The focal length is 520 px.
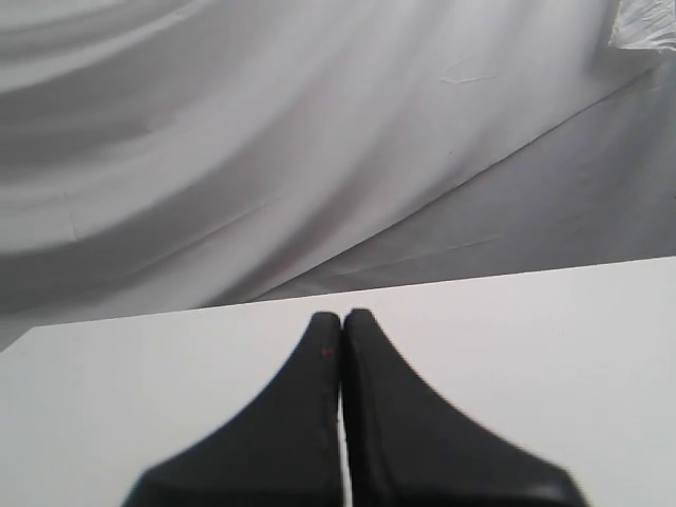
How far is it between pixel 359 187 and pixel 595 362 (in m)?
0.76

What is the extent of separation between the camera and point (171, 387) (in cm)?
58.6

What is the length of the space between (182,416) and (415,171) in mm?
801

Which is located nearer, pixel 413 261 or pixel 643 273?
pixel 643 273

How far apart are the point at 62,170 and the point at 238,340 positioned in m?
0.75

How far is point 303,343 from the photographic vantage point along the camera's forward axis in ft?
0.33

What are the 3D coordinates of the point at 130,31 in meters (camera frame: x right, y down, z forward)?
(-0.411, -0.397, 1.048)

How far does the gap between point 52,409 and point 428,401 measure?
2.065 feet

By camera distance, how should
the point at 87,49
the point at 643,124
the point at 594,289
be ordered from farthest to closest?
the point at 643,124 > the point at 87,49 > the point at 594,289

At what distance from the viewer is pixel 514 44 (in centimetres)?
109.1

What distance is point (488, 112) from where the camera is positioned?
1.14m

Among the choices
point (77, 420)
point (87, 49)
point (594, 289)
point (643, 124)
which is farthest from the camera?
point (643, 124)

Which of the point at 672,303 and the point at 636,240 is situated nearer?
the point at 672,303

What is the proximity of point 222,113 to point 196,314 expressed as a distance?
0.52 metres

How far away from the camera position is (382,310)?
26.40 inches

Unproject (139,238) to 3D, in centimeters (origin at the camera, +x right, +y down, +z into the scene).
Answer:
(-45.6, 1.9, 121.5)

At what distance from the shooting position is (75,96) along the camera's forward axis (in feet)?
3.60

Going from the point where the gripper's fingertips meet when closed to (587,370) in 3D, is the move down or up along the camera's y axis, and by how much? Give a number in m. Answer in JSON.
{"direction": "down", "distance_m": 0.098}

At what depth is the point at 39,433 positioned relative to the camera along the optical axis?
54.5cm

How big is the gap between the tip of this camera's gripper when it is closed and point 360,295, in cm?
60.5

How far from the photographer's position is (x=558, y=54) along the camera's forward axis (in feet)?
3.60

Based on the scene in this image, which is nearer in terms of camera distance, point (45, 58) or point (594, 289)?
point (594, 289)

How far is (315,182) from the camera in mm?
1177

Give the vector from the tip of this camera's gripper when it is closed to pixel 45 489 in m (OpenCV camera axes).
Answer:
(-0.260, 0.199, 0.347)

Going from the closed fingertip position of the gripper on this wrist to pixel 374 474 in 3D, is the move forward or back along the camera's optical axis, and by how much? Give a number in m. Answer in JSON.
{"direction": "back", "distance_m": 0.057}

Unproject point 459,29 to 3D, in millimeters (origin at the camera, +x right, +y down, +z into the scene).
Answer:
(255, -414, 1080)

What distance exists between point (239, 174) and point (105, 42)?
1.213 ft
